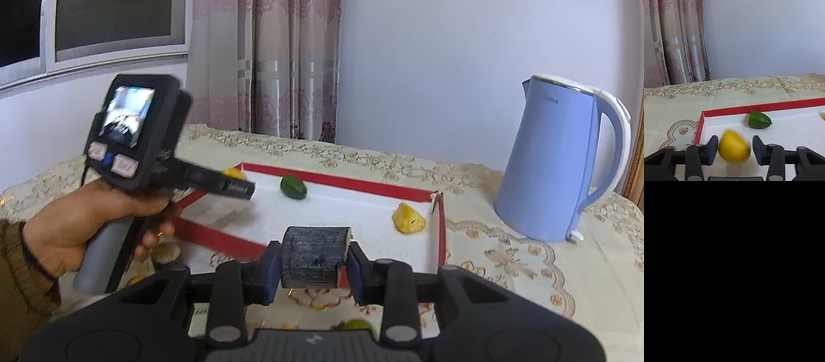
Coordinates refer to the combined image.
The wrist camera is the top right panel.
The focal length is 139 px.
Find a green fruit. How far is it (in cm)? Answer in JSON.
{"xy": [760, 120], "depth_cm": 24.1}
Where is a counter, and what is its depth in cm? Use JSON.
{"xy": [653, 112], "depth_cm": 33.0}
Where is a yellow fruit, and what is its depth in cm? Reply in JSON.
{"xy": [734, 146], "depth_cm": 13.0}
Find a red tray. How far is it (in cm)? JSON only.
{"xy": [766, 106], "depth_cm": 27.2}
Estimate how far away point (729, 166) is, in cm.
18.7
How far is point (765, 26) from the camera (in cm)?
88.4
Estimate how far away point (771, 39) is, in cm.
92.2
